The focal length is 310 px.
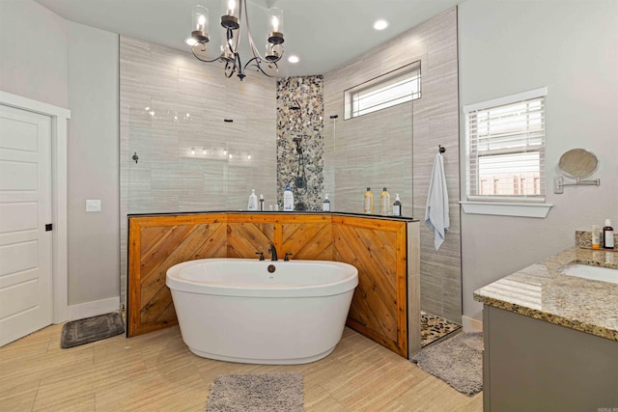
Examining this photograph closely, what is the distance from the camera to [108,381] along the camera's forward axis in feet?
7.21

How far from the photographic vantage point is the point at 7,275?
282 centimetres

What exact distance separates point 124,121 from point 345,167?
2566 millimetres

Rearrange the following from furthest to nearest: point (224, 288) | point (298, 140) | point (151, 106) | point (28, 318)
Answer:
1. point (298, 140)
2. point (151, 106)
3. point (28, 318)
4. point (224, 288)

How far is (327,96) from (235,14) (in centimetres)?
262

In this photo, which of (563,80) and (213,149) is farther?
(213,149)

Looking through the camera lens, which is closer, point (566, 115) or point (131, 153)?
point (566, 115)

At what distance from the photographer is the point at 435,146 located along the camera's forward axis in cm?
324

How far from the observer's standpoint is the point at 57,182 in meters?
3.15

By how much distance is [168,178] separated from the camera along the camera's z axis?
337 cm

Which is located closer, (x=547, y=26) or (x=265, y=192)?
(x=547, y=26)

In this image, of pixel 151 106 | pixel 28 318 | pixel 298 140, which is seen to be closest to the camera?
pixel 28 318

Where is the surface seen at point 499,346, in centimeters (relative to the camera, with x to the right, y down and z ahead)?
(64, 47, 105)

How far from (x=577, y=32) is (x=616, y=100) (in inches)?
23.5

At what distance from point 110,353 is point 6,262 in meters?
1.32

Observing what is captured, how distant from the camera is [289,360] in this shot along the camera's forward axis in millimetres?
2375

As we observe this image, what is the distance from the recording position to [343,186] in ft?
11.2

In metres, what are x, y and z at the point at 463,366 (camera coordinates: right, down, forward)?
(1.16, 1.21, 2.34)

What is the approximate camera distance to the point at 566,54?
92.1 inches

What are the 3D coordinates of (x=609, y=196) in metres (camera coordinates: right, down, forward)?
(2.08, -0.07, 2.15)

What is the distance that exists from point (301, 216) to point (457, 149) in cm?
168

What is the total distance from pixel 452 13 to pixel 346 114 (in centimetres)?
164

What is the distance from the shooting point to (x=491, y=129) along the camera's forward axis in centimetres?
283
